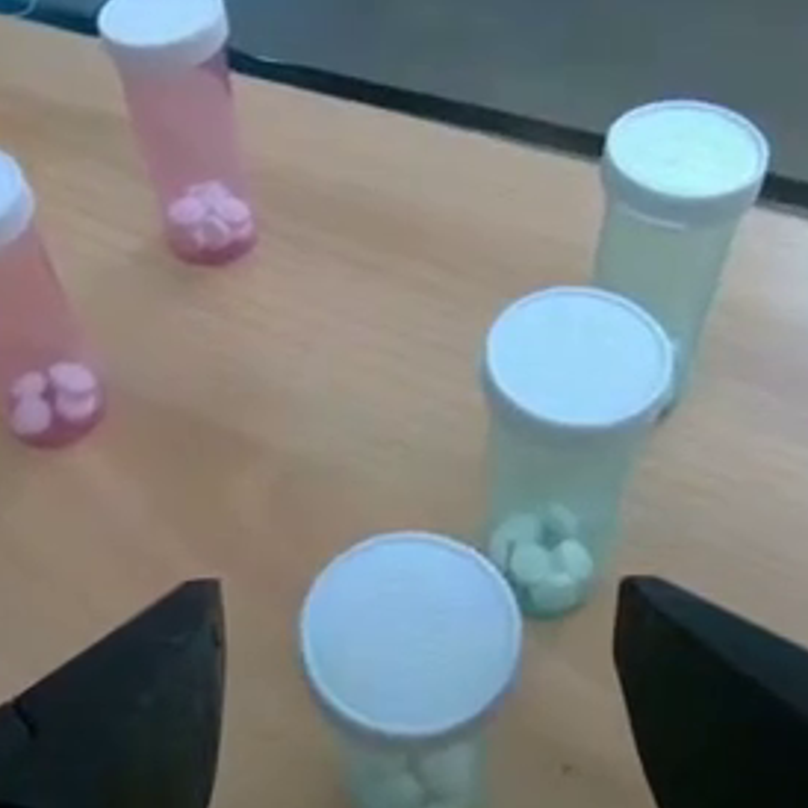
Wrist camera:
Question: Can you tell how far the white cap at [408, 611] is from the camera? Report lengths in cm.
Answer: The depth is 11.2 cm.

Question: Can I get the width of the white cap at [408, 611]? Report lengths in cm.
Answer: Close to 2.5 cm.

